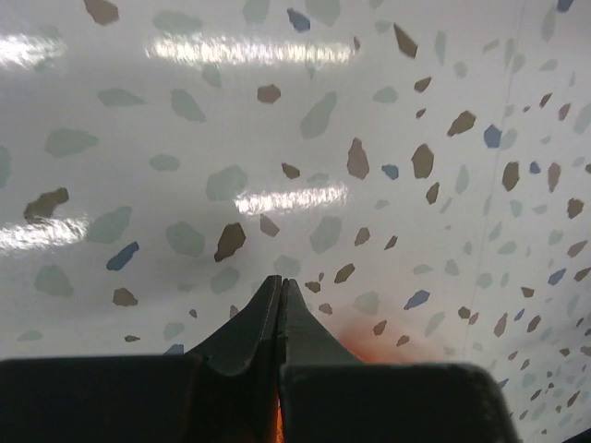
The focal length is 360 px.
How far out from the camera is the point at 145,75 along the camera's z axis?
0.13 meters

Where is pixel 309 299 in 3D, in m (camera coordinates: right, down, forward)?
(0.005, 0.041, 0.196)

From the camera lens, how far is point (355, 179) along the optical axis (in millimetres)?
182

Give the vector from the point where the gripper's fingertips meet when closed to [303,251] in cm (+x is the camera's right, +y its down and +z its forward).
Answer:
(0.9, -1.1, 3.7)

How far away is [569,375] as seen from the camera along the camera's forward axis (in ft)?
1.11

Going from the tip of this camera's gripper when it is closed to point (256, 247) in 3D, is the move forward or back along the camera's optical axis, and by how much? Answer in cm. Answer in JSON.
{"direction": "forward", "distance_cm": 2.6}

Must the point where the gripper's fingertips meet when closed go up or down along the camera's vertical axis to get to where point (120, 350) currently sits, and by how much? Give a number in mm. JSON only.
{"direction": "down", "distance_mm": 34}

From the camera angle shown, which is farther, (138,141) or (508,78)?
(508,78)

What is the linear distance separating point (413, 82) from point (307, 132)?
60 millimetres

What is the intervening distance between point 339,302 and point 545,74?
17.7 centimetres

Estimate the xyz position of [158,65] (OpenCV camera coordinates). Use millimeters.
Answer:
(-54, -60, 135)

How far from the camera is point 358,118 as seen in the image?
0.17 meters

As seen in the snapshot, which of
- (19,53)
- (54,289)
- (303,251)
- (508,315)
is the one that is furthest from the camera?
(508,315)

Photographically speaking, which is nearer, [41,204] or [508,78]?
[41,204]

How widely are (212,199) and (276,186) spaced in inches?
1.17

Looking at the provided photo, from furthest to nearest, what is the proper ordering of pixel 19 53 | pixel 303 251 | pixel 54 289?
pixel 303 251
pixel 54 289
pixel 19 53

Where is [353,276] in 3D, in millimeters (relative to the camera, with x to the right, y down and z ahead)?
(29, 29, 202)

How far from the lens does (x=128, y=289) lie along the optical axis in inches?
6.23

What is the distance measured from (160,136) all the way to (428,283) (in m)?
0.18

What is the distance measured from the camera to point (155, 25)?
130mm

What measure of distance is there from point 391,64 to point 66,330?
0.620 feet

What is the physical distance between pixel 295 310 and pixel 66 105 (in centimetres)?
11.0

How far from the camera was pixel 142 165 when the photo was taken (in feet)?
0.47

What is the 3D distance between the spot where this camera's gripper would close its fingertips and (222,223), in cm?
4.1

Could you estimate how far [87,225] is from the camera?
144mm

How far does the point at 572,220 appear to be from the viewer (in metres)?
0.26

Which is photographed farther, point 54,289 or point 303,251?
point 303,251
